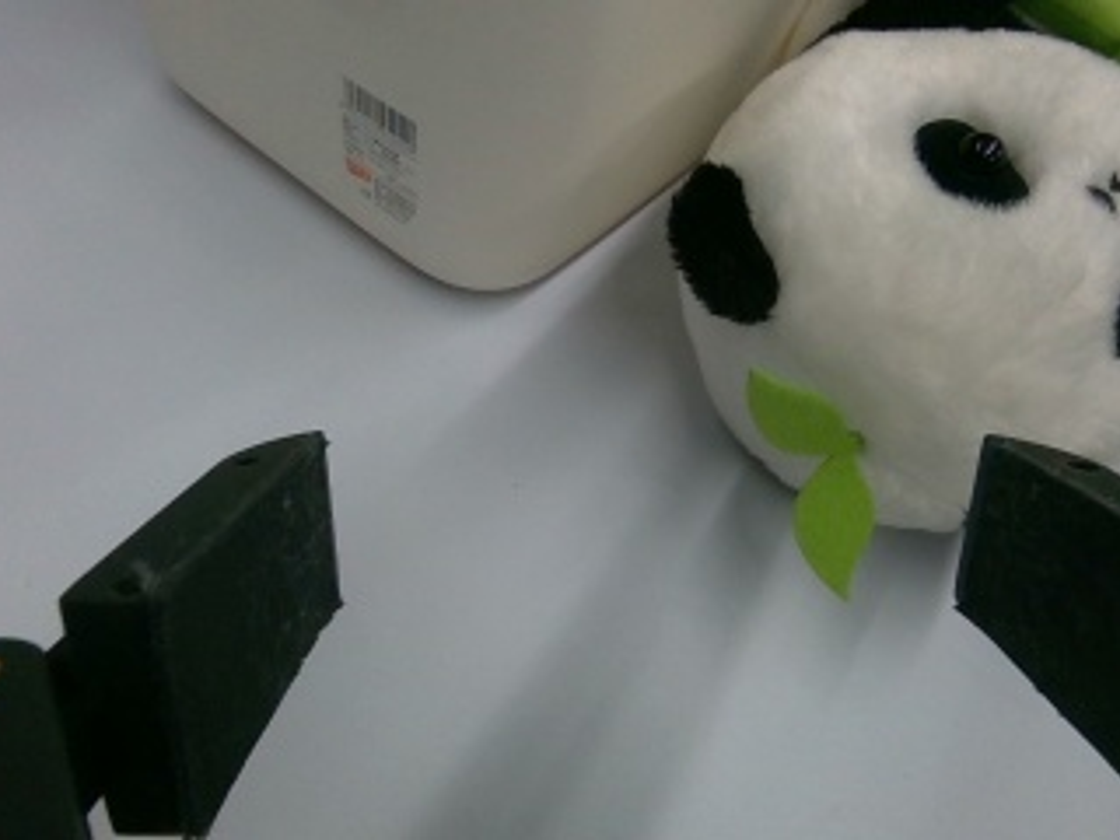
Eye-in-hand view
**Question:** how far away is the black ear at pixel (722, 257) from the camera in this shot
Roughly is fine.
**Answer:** 7 inches.

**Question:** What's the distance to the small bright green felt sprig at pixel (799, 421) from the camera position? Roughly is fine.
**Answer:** 7 inches.

